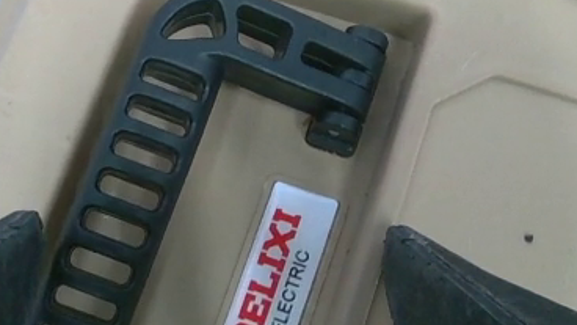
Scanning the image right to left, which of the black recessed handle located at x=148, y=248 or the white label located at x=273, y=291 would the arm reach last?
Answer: the black recessed handle
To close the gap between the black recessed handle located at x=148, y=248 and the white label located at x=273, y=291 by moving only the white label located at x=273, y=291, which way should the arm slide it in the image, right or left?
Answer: left
